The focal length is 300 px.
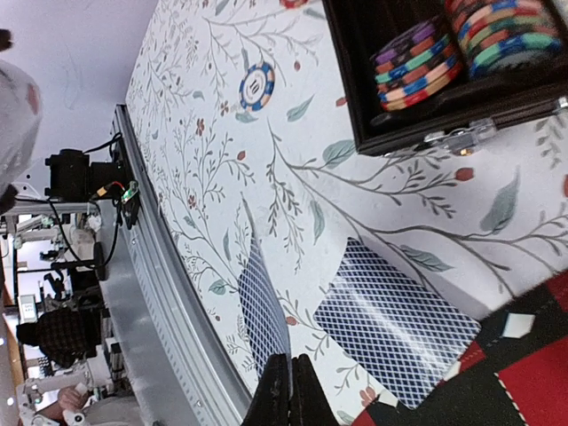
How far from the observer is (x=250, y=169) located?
0.231m

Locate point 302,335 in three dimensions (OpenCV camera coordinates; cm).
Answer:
(1.1, 8.5, 19.6)

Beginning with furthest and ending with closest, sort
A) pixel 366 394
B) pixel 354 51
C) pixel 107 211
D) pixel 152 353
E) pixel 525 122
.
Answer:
pixel 107 211 → pixel 152 353 → pixel 366 394 → pixel 354 51 → pixel 525 122

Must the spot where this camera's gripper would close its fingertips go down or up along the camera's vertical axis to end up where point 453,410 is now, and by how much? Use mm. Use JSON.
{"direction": "down", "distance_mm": 51}

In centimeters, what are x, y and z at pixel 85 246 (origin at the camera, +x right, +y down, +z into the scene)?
(-62.9, 11.1, 80.7)

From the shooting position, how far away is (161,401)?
1.484ft

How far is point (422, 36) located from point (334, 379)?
19.6 centimetres

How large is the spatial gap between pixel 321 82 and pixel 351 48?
0.051 meters

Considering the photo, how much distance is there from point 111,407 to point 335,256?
104.8cm

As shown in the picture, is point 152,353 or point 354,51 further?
point 152,353

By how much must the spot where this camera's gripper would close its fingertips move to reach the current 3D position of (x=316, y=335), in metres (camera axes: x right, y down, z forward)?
(0.019, 0.029, 0.093)

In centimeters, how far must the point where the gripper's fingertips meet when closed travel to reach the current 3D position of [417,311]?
7.6

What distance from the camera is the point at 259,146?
223 millimetres

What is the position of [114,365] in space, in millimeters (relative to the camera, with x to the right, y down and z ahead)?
(-503, 452, 711)

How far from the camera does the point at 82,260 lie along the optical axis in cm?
78.5

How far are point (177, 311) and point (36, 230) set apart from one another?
1169mm

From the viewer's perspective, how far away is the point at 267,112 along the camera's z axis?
215 mm

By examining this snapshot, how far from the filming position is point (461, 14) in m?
0.079

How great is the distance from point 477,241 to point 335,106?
108mm

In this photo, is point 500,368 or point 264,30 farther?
point 264,30

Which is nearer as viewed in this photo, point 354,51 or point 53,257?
point 354,51

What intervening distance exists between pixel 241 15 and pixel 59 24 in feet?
1.513

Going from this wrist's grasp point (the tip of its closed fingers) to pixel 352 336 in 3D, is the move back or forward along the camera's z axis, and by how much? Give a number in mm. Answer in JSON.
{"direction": "forward", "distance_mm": 66}

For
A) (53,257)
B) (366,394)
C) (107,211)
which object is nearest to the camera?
(366,394)

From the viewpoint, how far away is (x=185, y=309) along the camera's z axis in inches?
13.08

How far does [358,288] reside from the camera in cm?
16.3

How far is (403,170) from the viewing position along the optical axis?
14.3 centimetres
